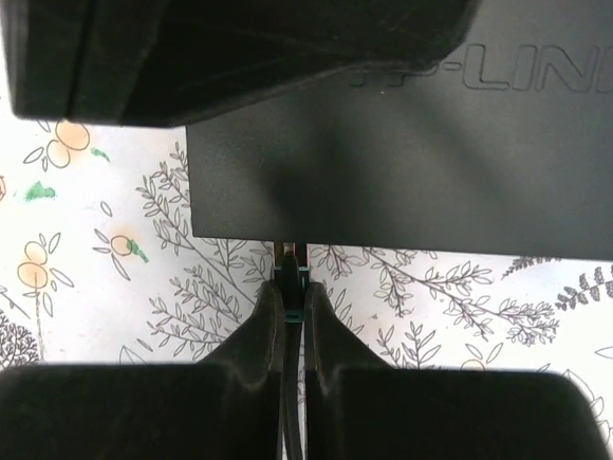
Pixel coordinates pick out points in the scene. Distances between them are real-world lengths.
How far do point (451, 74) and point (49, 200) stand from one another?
0.144 m

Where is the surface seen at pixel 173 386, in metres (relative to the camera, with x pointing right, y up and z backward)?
(-0.011, -0.013, -0.033)

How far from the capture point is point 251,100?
0.065 meters

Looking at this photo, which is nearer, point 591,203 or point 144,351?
point 591,203

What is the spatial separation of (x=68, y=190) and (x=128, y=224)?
2.5 cm

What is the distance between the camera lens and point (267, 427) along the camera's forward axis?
0.198 feet

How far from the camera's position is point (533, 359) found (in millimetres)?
152

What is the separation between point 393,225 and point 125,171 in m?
0.096

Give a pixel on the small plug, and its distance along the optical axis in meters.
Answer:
(294, 276), 0.142 meters

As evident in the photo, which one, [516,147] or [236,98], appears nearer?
[236,98]

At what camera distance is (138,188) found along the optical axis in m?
0.149

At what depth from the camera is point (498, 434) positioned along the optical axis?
31mm

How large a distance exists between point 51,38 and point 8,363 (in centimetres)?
19.0

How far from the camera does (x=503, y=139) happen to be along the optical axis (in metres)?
0.108

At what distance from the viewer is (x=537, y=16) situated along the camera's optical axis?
0.327 ft

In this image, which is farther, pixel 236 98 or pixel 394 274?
pixel 394 274

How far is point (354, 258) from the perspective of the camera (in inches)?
5.83

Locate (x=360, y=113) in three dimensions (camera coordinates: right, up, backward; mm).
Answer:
(14, 30, -110)

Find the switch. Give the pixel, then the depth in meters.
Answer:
(419, 160), 0.111 meters
